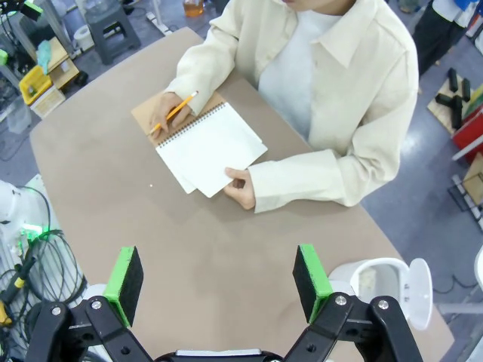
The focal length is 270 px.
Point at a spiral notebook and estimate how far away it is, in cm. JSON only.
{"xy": [213, 141], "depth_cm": 62.3}
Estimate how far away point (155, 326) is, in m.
0.496
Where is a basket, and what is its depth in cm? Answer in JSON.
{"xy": [49, 101], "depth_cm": 157.9}
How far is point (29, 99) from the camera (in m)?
1.500
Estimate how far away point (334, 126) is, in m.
0.545
